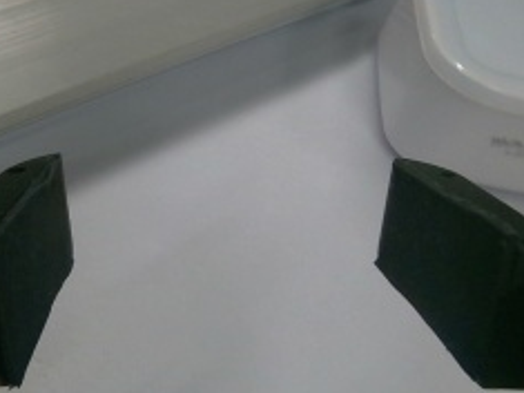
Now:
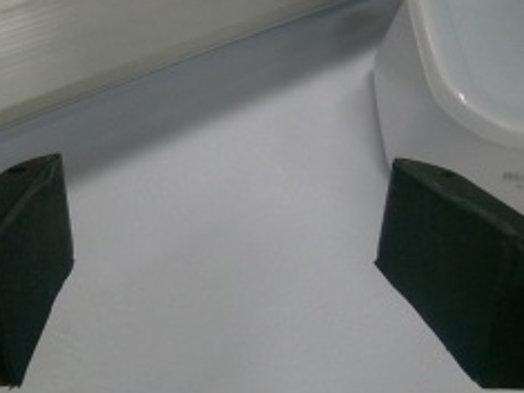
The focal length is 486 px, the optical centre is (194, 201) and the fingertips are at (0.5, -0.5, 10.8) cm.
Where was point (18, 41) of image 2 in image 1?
[2, 48]
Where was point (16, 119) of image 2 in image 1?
out of view
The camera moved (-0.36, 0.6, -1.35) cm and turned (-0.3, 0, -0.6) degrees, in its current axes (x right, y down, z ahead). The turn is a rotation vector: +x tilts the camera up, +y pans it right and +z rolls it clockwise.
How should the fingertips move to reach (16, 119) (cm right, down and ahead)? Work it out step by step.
Same point in image 1: out of view, so can't triangulate
Estimated depth ≈ 22.7 cm
Right of the camera = (x - centre x) · depth / focal length = (16 - 194) · 22.7 / 486 = -8.3 cm
Down from the camera = (y - centre y) · depth / focal length = (119 - 201) · 22.7 / 486 = -3.8 cm
From the fingertips = (right, down, depth) - fingertips = (-8.3, -3.8, 22.7) - (0.5, -0.5, 10.8) = (-8.8, -3.3, 11.9) cm
Would closing now pinch that exact spot? no
